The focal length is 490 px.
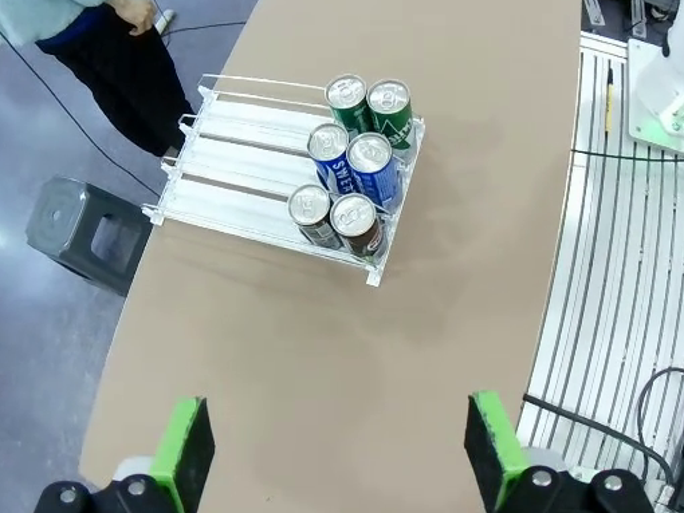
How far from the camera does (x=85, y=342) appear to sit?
1.715 metres

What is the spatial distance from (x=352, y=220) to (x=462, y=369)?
237mm

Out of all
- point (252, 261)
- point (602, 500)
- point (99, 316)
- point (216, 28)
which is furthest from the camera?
point (216, 28)

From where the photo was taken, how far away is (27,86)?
2.259 meters

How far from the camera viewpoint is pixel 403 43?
738mm

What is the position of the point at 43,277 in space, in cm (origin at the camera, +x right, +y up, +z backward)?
(-131.5, -9.6, -184.7)

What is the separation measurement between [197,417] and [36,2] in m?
1.107

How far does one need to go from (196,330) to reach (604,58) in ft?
2.986

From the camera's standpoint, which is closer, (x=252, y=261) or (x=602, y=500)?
(x=602, y=500)

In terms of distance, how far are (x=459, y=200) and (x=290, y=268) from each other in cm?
25.3

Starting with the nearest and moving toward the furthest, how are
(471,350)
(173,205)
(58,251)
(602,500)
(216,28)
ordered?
(602,500) < (471,350) < (173,205) < (58,251) < (216,28)

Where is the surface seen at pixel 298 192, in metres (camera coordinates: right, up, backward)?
(-0.051, 0.076, -0.563)

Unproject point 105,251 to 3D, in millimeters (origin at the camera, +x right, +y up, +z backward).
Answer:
(-912, 20, -1708)

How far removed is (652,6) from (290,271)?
2020mm

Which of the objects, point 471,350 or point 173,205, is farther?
point 173,205

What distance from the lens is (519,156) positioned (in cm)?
65.1

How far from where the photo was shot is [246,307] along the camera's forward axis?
667 millimetres

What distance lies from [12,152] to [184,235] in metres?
2.153

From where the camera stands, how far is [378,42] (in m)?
0.747

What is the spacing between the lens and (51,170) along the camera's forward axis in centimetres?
202.0

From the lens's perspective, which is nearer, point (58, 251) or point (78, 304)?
point (58, 251)

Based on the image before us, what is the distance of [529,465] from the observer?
0.331 ft

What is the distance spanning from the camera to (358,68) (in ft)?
2.427
